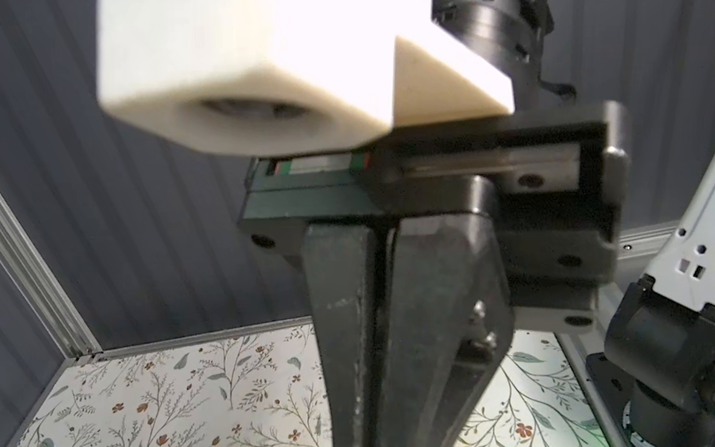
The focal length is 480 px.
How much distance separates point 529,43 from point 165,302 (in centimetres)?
70.8

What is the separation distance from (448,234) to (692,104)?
0.66 meters

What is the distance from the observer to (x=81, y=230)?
68.5 centimetres

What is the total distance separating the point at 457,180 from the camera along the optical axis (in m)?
0.12

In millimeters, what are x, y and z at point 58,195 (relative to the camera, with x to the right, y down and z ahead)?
(-427, -35, 660)

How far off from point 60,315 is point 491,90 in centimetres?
82.6

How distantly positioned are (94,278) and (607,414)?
71.5 centimetres

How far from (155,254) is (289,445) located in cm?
36.1

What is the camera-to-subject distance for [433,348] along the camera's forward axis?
0.352 ft

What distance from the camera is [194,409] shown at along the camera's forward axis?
0.57 metres

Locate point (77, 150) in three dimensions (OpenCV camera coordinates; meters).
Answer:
(-0.376, -0.088, 0.630)

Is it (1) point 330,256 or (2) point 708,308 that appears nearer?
(1) point 330,256

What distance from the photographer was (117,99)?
6.2 centimetres

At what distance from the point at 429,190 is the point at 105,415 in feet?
2.11

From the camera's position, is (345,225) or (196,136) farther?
(345,225)

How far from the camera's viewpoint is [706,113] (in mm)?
633

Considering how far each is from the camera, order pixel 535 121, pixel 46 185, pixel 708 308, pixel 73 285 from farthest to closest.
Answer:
pixel 73 285 > pixel 46 185 > pixel 708 308 > pixel 535 121

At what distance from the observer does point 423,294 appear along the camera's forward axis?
110 mm

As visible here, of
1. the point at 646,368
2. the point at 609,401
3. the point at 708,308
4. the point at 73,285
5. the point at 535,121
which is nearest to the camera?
the point at 535,121

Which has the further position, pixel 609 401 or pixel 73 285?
pixel 73 285

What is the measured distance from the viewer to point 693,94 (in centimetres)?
62.3

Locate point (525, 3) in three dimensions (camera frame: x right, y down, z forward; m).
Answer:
(0.052, -0.063, 0.164)

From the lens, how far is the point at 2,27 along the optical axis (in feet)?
1.85
